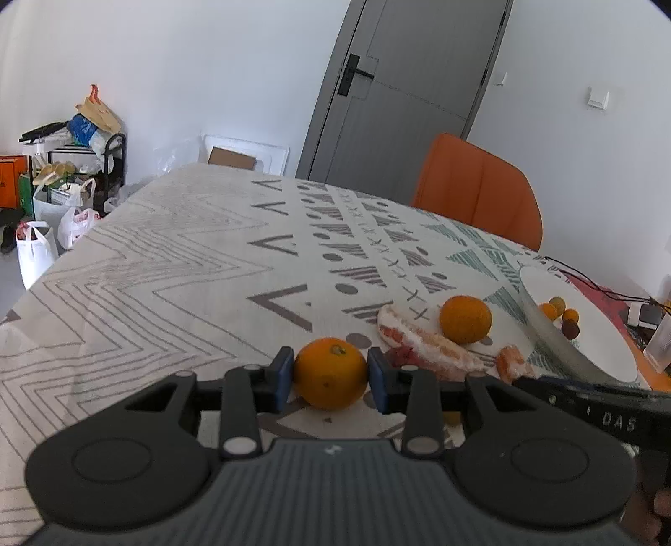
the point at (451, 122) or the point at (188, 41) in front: the point at (188, 41)
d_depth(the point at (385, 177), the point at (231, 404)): 1.58m
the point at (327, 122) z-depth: 1.45m
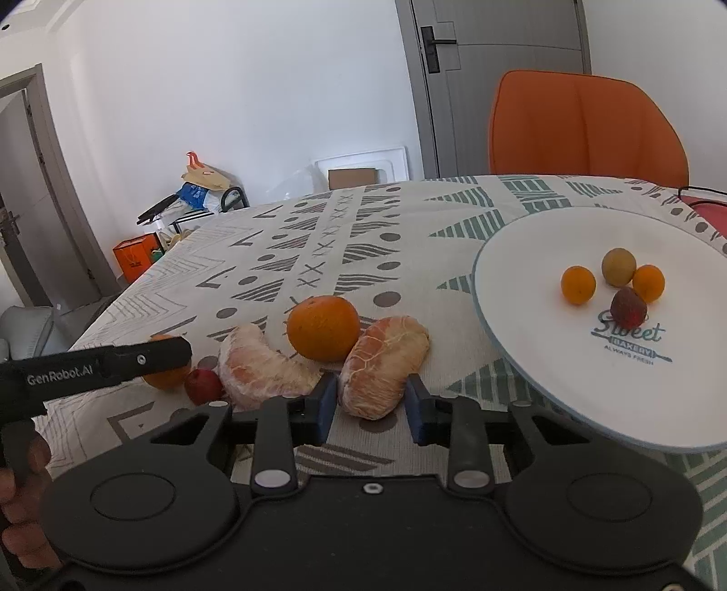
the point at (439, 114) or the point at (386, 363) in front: the point at (386, 363)
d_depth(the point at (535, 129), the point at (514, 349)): 0.40m
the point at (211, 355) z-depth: 0.22m
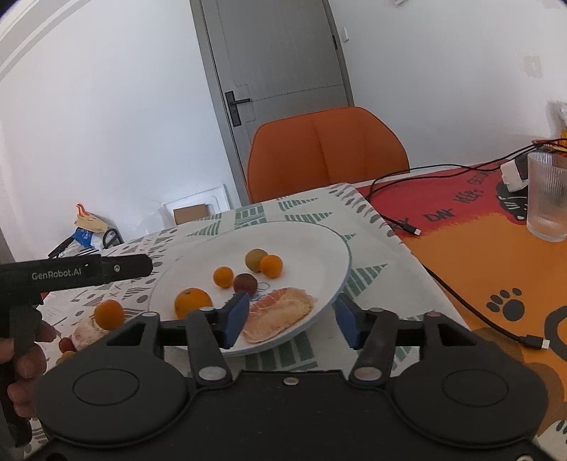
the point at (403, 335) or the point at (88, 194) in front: the point at (403, 335)
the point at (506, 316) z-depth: 0.16m
